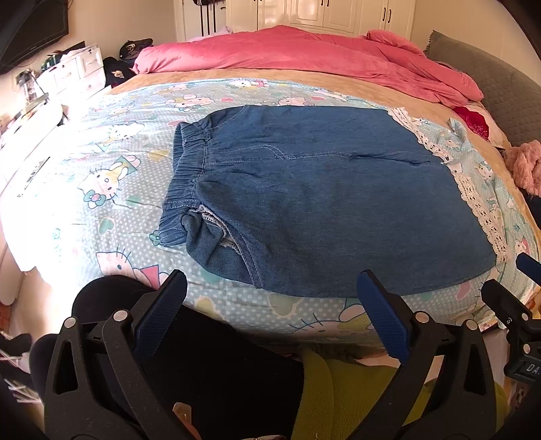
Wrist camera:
- dist the surface at 369,203 to the surface at 221,100: 38.4 centimeters
- the surface at 221,100 depth: 41.2 centimeters
- the surface at 363,200 camera distance: 22.3 centimeters
- deeper of the surface at 369,203 and the surface at 115,288: the surface at 369,203
- the surface at 297,347/the surface at 258,314 farther from lens: the surface at 297,347
